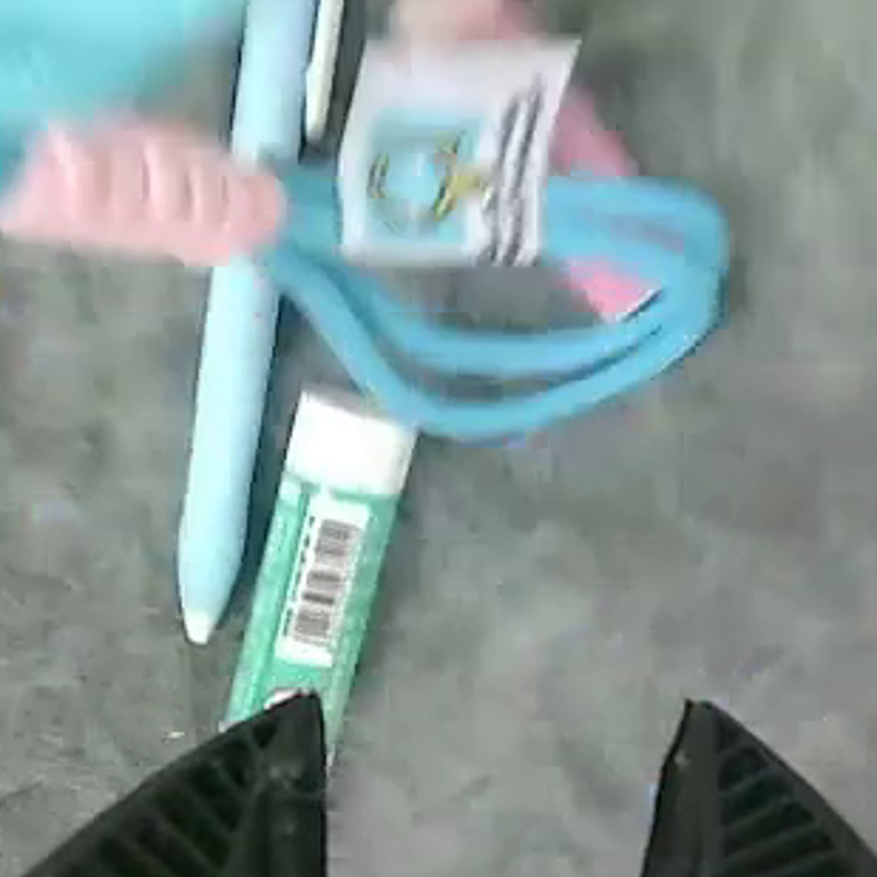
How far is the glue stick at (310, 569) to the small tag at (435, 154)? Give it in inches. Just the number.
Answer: 2.9
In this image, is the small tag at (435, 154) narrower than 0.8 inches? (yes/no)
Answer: no
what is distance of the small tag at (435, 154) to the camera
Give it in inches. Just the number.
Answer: 8.2
